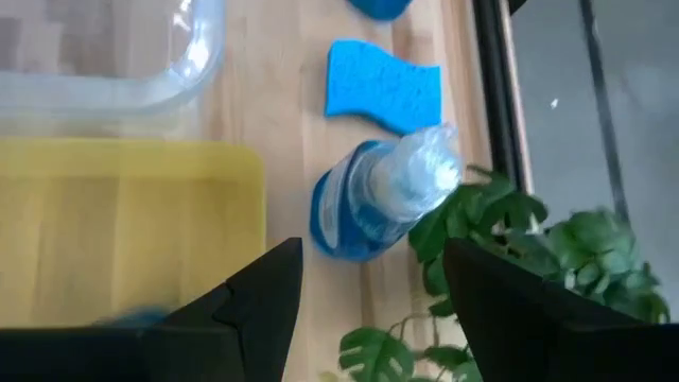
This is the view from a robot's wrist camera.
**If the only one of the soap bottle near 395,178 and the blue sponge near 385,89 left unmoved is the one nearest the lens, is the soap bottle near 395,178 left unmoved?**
yes

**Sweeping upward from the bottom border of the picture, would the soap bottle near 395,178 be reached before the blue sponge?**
yes

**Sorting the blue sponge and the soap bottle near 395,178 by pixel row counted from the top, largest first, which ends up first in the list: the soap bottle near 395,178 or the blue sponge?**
the soap bottle

